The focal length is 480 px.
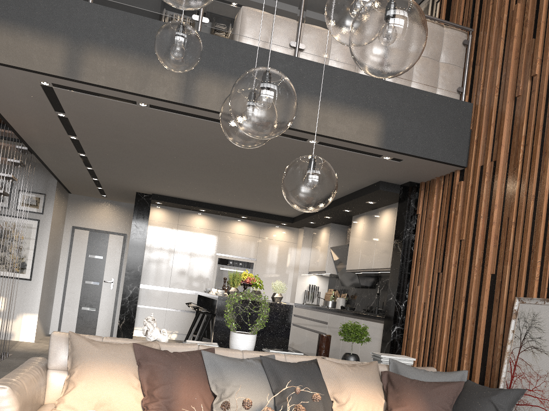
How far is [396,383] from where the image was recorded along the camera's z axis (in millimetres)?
3298

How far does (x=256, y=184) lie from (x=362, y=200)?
140 cm

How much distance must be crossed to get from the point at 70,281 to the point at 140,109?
5799 mm

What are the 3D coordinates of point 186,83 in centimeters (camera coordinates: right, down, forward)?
(-69, -95, 399)

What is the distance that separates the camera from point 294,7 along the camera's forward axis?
441 cm

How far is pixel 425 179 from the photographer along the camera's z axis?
5.14m

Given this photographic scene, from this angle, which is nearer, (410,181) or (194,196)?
(410,181)

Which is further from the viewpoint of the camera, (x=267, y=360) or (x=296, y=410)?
(x=267, y=360)

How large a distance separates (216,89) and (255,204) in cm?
389

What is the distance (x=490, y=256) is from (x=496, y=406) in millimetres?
1381

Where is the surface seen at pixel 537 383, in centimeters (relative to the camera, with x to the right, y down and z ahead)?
(179, 120, 310)

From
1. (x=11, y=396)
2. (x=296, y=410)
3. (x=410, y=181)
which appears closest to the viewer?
(x=296, y=410)

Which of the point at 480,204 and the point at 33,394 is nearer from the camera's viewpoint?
the point at 33,394

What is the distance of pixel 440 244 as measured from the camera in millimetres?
4701

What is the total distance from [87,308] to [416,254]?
21.1ft

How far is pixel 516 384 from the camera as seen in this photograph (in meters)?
3.27

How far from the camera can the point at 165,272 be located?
27.2ft

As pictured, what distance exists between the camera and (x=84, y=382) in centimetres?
273

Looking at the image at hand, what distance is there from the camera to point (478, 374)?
3762 mm

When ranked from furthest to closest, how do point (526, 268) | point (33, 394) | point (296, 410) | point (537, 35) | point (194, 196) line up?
point (194, 196) → point (537, 35) → point (526, 268) → point (33, 394) → point (296, 410)

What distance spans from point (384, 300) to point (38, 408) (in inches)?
190

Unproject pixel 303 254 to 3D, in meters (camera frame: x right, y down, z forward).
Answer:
(0.53, 0.88, 8.67)

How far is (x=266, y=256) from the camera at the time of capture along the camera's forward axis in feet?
28.8
